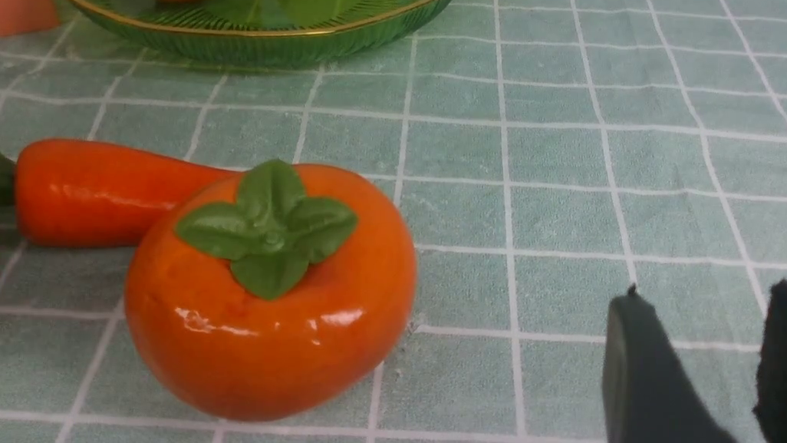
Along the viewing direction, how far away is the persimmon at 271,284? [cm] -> About 19 cm.
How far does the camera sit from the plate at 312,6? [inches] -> About 16 in.
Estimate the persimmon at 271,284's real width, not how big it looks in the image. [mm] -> About 89 mm.
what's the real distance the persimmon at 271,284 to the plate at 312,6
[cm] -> About 26 cm.
